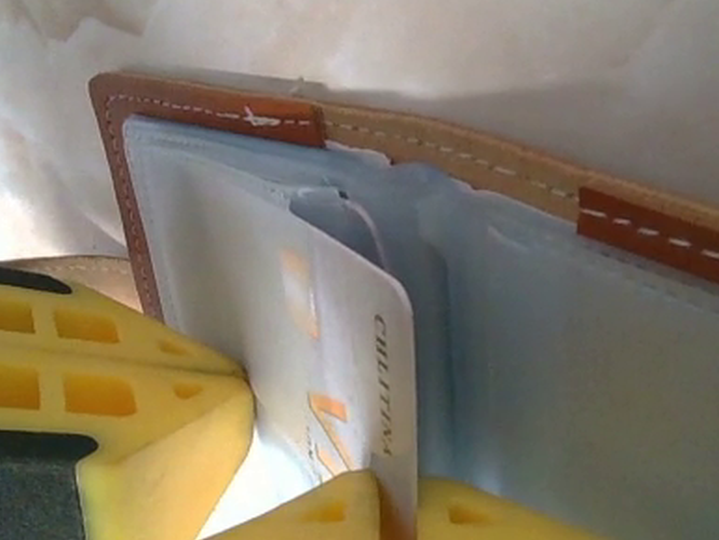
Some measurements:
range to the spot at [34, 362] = 109 millimeters
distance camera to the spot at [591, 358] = 83 millimeters
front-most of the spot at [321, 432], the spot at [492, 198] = The spot at [492, 198]
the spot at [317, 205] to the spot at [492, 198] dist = 23 millimeters
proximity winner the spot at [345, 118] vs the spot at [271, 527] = The spot at [271, 527]
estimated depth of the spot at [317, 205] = 95 millimeters
